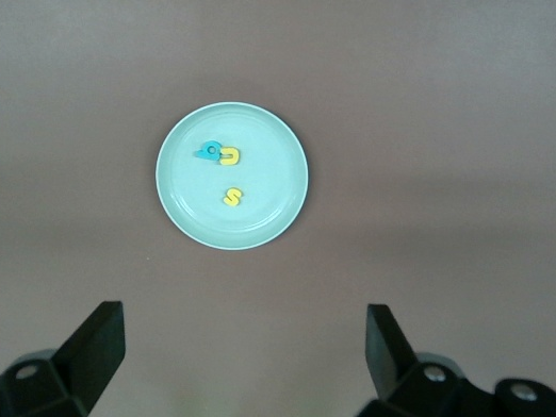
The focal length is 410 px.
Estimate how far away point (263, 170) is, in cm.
55.6
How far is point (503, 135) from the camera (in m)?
0.556
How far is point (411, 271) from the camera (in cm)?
59.5
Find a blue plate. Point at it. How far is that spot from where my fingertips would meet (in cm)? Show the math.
Where the fingertips would meet: at (249, 313), depth ≈ 16.4 cm
Blue plate: at (270, 177), depth ≈ 55.8 cm
Ahead = object depth - fingertip depth = 55.8 - 16.4 = 39.4 cm
Right of the fingertips ≈ 0.2 cm
Down from the fingertips ≈ -4.1 cm
Distance = √(ahead² + right² + down²) = √(39.4² + 0.2² + (-4.1)²) = 39.6 cm
